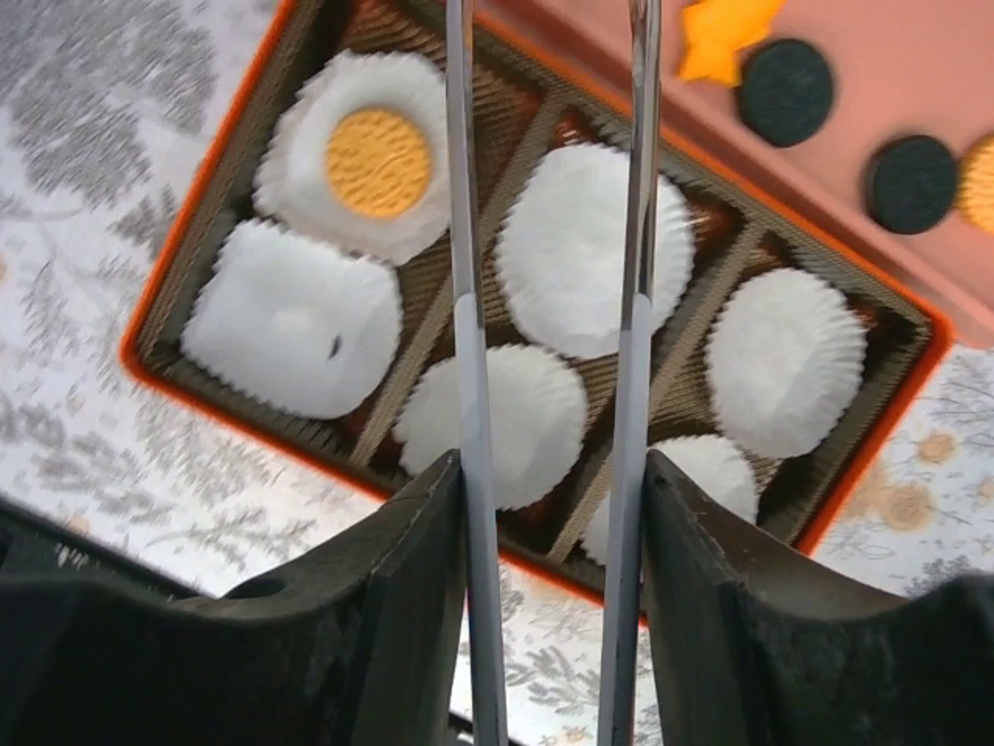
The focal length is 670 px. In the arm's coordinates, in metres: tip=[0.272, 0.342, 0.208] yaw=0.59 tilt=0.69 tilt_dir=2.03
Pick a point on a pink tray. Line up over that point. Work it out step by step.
Pink tray: pixel (955, 70)
Where the gripper would land: (519, 347)
Gap right in the image ≈ 0.214 m
Gap up in the image ≈ 0.130 m
Image right, in the arm's axes = (cos(yaw), sin(yaw)) = (cos(0.59), sin(0.59)) = (0.831, 0.556)
Image up, in the arm's axes = (-sin(yaw), cos(yaw)) = (-0.556, 0.831)
Move = gap right × image right + gap up × image up = 0.214 × (0.831, 0.556) + 0.130 × (-0.556, 0.831) = (0.106, 0.227) m
Goal = tip + move = (0.272, 0.342) + (0.106, 0.227) = (0.378, 0.569) m
Distance to move = √(0.106² + 0.227²) = 0.251 m
Lined up before the move (within 0.02 m)? 0.251 ≥ 0.02, so no
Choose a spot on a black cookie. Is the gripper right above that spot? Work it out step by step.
Black cookie: pixel (786, 92)
Where the gripper would land: (519, 347)
Gap right in the image ≈ 0.123 m
Gap up in the image ≈ 0.116 m
Image right, in the arm's axes = (cos(yaw), sin(yaw)) = (cos(0.59), sin(0.59)) = (0.831, 0.556)
Image up, in the arm's axes = (-sin(yaw), cos(yaw)) = (-0.556, 0.831)
Move = gap right × image right + gap up × image up = 0.123 × (0.831, 0.556) + 0.116 × (-0.556, 0.831) = (0.038, 0.165) m
Goal = tip + move = (0.272, 0.342) + (0.038, 0.165) = (0.310, 0.507) m
Distance to move = √(0.038² + 0.165²) = 0.169 m
Lined up (within 0.02 m)? 0.169 ≥ 0.02, so no
